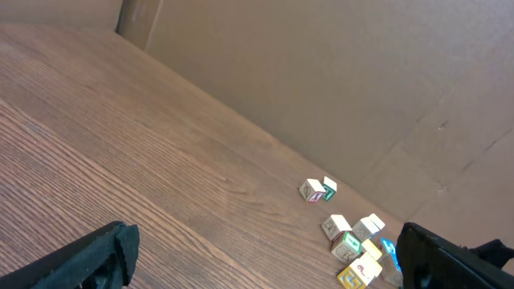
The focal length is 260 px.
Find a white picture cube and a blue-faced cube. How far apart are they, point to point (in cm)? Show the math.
White picture cube: pixel (336, 225), depth: about 41.1 cm
Blue-faced cube: pixel (329, 184), depth: about 50.6 cm
Offset in the image plane: about 5.4 cm
Depth offset = 50.6 - 41.1 = 9.5 cm
Total distance = sqrt(offset in the image plane^2 + depth offset^2) = sqrt(5.4^2 + 9.5^2) = 10.9 cm
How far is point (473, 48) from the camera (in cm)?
47.7
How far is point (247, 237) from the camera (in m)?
0.332
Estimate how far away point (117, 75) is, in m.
0.492
